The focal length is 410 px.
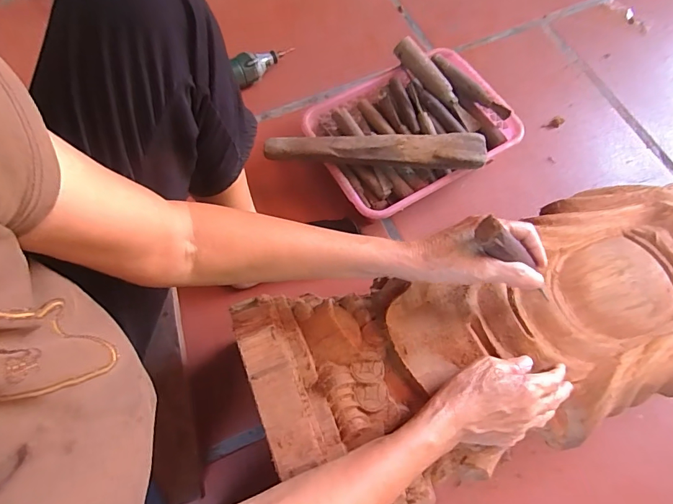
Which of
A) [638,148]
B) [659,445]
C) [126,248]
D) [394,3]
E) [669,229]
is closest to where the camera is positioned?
[126,248]

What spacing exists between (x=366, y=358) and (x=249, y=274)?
6.06 inches

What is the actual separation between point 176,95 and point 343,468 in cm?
32.8

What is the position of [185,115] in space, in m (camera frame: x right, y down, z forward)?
(-0.126, -0.114, 0.339)

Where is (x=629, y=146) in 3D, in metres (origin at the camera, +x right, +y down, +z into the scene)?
(0.539, -0.195, 0.778)

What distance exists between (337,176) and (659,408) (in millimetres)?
588

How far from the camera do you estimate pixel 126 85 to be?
31.4 cm

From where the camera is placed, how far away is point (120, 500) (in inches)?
9.48

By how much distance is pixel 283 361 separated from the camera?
415 mm

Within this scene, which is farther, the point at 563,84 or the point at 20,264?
the point at 563,84

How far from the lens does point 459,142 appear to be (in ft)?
2.083

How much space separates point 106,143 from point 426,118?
0.514 metres

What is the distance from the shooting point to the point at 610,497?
58.2 centimetres

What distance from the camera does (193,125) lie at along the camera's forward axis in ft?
1.153

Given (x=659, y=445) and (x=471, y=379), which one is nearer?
(x=471, y=379)

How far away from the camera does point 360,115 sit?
2.399 ft

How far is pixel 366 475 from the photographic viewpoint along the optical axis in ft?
1.090

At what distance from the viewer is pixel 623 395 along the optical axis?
0.472 m

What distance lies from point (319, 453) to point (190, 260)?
21.5 cm

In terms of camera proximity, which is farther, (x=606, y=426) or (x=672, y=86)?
(x=672, y=86)

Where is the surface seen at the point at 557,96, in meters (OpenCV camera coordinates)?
(0.432, -0.307, 0.823)

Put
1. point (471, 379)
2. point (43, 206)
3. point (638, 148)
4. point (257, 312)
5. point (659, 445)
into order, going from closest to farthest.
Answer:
point (43, 206) → point (471, 379) → point (257, 312) → point (659, 445) → point (638, 148)

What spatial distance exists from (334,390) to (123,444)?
0.687 feet
